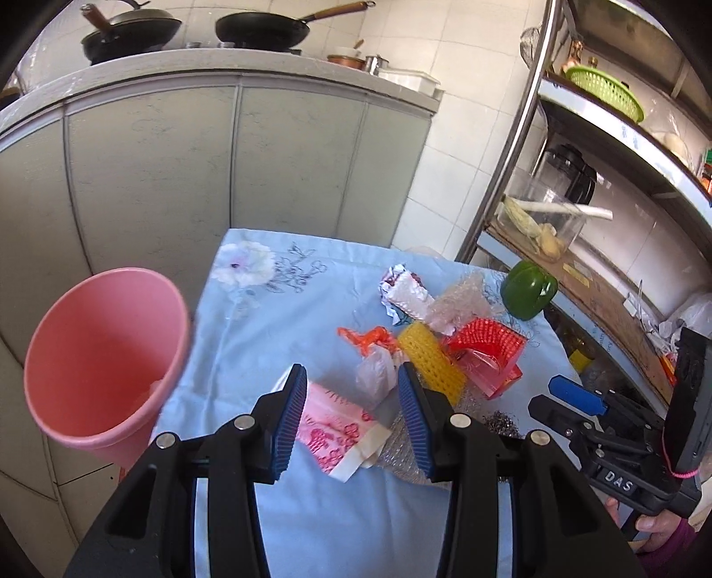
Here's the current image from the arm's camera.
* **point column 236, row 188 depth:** 0.595 m
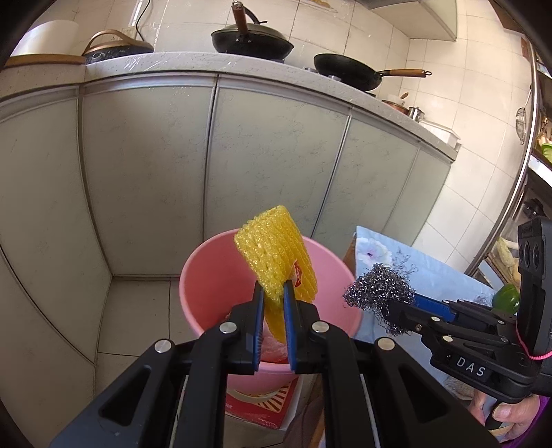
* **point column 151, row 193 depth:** 0.521 m
